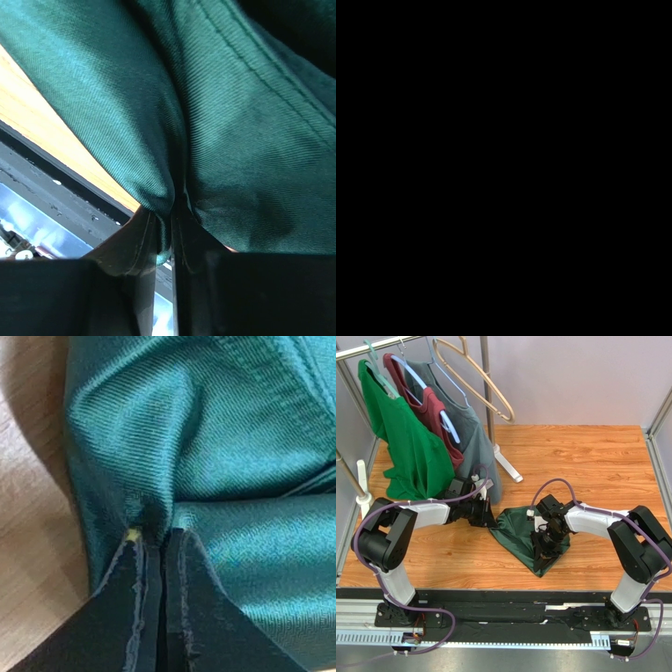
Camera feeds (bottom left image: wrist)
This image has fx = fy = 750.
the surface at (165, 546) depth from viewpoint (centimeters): 13.4
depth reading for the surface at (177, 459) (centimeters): 15.8
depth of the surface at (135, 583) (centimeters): 11.2
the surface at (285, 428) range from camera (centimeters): 17.6
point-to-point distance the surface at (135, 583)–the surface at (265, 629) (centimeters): 7.7
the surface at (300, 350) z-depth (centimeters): 17.3
